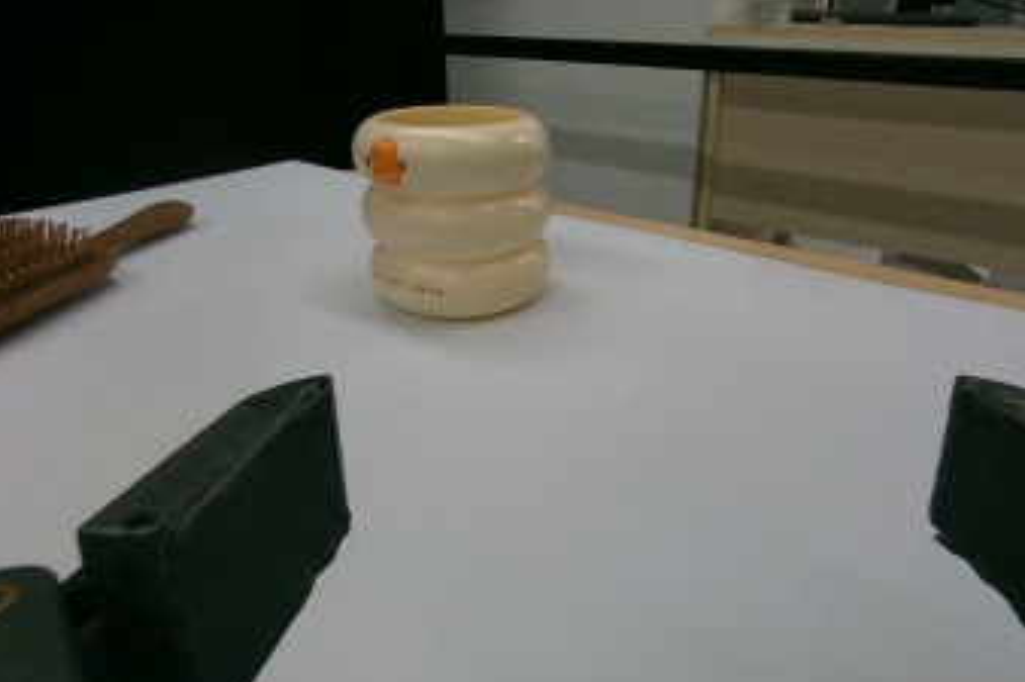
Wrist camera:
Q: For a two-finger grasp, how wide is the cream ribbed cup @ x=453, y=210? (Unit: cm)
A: Around 9.6 cm, I'd say.
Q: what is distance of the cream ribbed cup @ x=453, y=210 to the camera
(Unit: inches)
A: Somewhere near 12.8 in.
